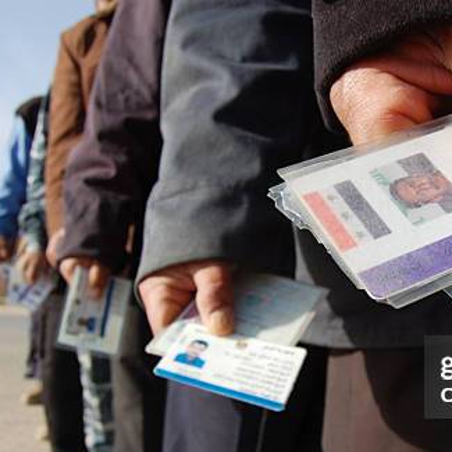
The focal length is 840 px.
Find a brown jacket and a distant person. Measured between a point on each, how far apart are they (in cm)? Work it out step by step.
Brown jacket: pixel (71, 107), depth ≈ 255.6 cm
Distant person: pixel (47, 330), depth ≈ 291.7 cm
Difference across the image ≈ 72.8 cm
Depth difference = 291.7 − 255.6 = 36.1 cm
Total distance = √(difference across the image² + depth difference²) = √(72.8² + 36.1²) = 81.3 cm
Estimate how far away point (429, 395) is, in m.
1.478
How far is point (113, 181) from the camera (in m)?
1.944
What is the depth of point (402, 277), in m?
1.042
